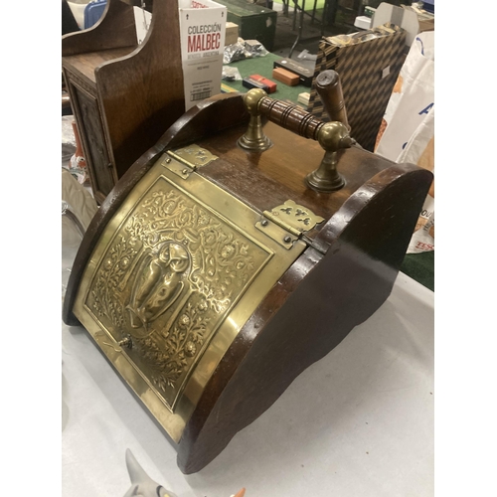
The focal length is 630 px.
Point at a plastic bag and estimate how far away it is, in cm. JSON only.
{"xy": [413, 128], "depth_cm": 110.4}
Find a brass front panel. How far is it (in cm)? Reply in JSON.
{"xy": [177, 286], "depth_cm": 73.2}
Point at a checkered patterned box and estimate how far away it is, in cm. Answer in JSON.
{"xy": [362, 77], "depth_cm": 114.9}
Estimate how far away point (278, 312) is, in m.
0.661
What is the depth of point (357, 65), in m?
1.109
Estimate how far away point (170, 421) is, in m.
0.718
